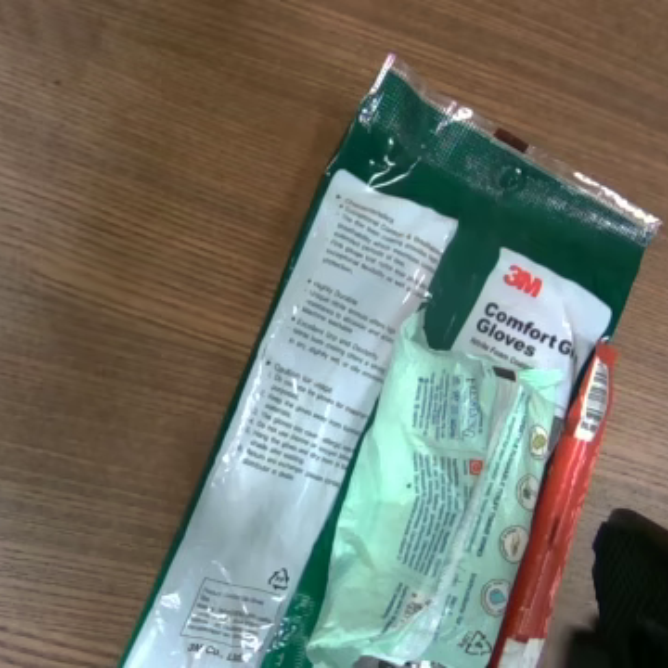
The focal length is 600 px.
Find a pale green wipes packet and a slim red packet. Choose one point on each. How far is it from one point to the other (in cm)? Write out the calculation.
Pale green wipes packet: pixel (435, 520), depth ≈ 20.0 cm
Slim red packet: pixel (570, 470), depth ≈ 23.6 cm
Gap in the image plane ≈ 6.3 cm
Depth gap = 23.6 - 20.0 = 3.6 cm
Total distance = √(gap in the image plane² + depth gap²) = √(6.3² + 3.6²) = 7.3 cm
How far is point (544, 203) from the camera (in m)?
0.242
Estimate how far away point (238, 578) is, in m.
0.217
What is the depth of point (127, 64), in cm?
22.4
